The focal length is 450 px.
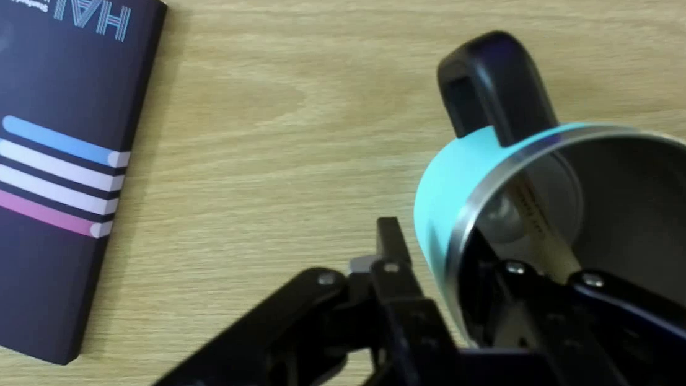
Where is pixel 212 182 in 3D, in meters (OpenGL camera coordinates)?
(-0.074, 0.006, -0.259)

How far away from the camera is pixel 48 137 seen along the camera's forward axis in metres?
0.248

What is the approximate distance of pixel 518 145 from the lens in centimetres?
15.2

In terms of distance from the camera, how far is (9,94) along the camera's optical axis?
9.64 inches

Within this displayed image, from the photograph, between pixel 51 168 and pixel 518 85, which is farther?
pixel 51 168

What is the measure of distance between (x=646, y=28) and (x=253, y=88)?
0.678ft

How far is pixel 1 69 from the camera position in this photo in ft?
0.797

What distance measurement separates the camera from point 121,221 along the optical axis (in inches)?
10.47

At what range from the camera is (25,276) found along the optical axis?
26.2 cm

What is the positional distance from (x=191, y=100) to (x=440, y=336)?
0.207m

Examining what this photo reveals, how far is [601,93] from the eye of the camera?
9.40 inches

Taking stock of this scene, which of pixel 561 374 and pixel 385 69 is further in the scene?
pixel 385 69

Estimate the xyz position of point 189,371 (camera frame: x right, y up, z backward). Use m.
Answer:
(-0.029, -0.034, -0.087)

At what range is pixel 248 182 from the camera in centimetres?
25.8

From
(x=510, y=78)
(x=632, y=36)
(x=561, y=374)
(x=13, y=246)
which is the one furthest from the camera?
(x=13, y=246)

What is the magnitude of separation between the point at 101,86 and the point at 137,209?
0.070 meters

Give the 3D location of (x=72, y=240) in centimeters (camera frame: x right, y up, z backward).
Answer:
(-15.2, -2.7, -25.8)

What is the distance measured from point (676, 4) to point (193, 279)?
11.78 inches

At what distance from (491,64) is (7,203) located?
26.3 cm

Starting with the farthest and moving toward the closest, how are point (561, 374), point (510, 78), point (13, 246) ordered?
point (13, 246)
point (510, 78)
point (561, 374)

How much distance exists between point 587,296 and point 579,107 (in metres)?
0.158

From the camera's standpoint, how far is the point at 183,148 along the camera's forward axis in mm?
257
